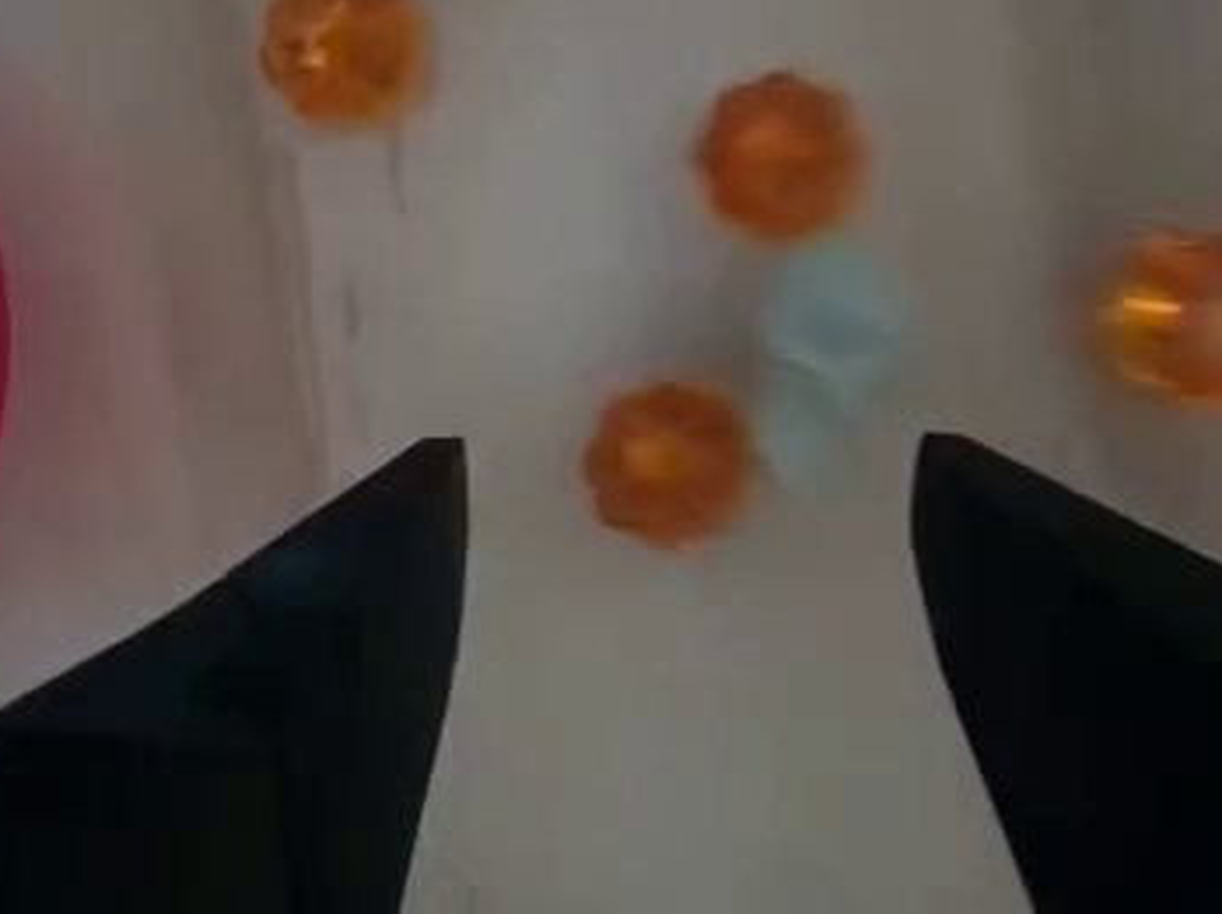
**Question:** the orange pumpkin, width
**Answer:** 1.0 inches.

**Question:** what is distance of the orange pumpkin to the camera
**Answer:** 6.5 inches.

